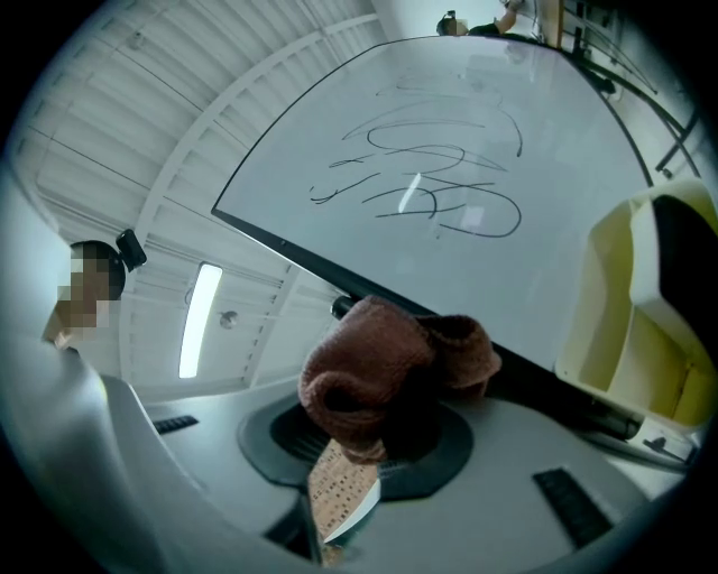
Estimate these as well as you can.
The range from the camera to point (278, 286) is 2.17 meters.
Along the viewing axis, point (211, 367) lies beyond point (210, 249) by 0.37 meters.
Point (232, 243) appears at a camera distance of 1.45 meters.
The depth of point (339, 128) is 0.22 meters.
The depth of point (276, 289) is 2.16 meters.
